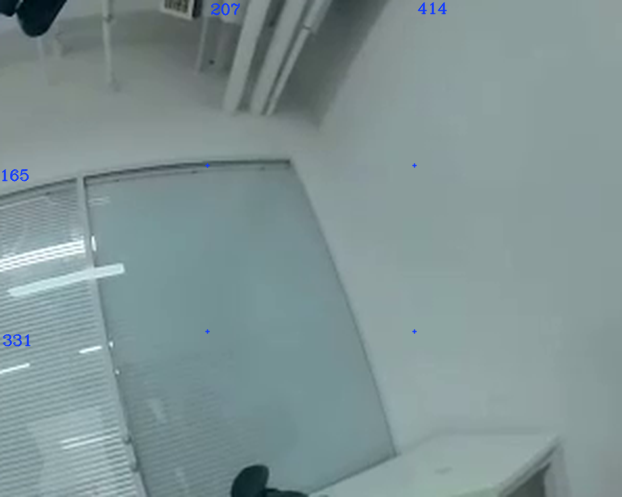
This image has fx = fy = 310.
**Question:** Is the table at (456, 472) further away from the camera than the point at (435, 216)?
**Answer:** no

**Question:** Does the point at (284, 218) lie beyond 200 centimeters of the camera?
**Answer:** no

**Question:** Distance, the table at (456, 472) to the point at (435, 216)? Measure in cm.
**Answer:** Roughly 99.0 centimeters in a straight line.

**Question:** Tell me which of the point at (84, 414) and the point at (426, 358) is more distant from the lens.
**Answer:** The point at (426, 358) sits farther back.

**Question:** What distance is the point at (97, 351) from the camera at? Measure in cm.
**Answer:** 91.2 centimeters from the camera.

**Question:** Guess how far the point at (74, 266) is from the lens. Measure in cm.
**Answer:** Roughly 103.3 centimeters from the viewpoint.

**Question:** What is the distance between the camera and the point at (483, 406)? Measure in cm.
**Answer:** Approximately 116.1 centimeters.

